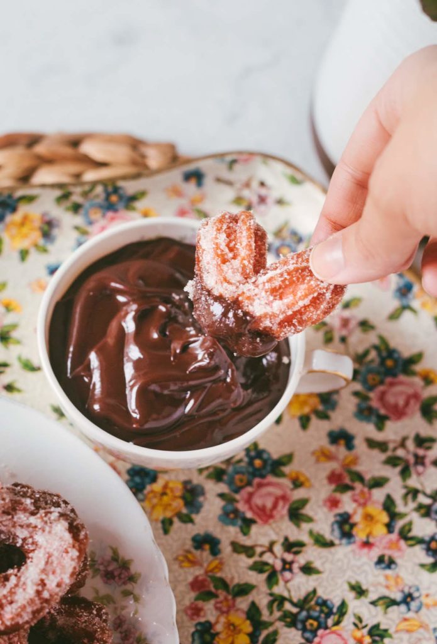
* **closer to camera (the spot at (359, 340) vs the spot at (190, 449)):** the spot at (190, 449)
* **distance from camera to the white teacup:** 30.6 cm
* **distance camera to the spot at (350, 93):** 37.9 cm
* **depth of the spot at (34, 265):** 37.0 cm
